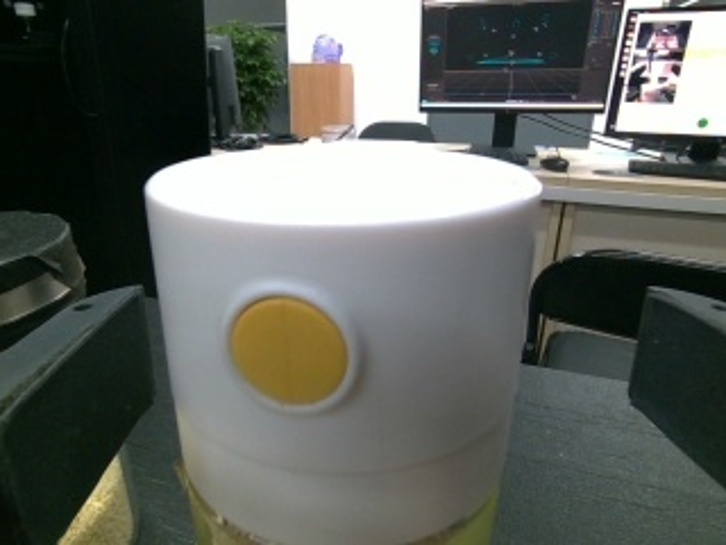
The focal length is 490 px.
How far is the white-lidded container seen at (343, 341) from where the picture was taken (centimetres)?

roughly 6 cm

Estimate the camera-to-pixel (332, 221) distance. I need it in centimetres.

roughly 5 cm

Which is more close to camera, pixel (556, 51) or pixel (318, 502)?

pixel (318, 502)

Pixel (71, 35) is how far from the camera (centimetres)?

roughly 124 cm

